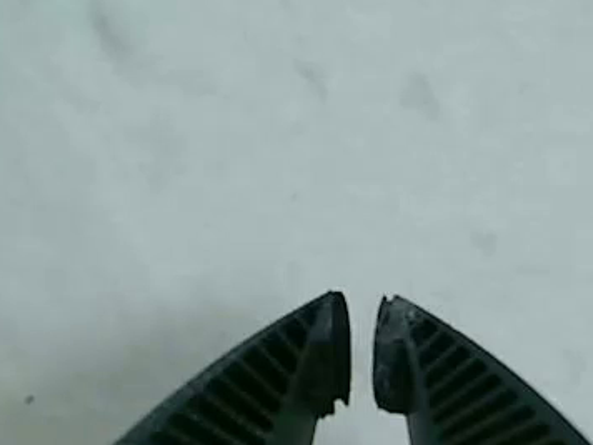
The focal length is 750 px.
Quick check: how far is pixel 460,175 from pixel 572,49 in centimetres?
3.9 cm
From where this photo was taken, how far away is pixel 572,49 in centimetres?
16.0 cm
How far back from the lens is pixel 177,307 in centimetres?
14.4 cm
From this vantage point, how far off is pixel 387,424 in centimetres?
14.3 cm
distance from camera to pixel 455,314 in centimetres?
14.8 cm
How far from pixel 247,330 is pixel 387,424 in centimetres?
3.2 cm
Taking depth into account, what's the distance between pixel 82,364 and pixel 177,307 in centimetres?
1.9 cm
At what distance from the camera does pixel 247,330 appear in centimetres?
14.4 cm
